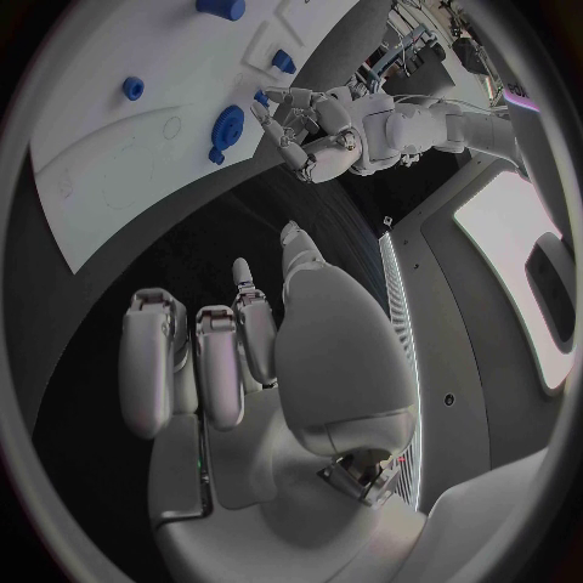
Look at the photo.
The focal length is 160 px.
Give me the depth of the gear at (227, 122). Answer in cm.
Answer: Roughly 17.7 centimetres.
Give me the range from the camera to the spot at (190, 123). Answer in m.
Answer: 0.137 metres or so.
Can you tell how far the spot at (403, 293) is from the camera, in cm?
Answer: I'd say 190.0 centimetres.
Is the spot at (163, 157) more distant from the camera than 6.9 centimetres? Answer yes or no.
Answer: Yes.
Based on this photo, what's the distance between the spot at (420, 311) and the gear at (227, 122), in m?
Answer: I get 2.225 metres.
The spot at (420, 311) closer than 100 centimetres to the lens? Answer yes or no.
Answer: No.
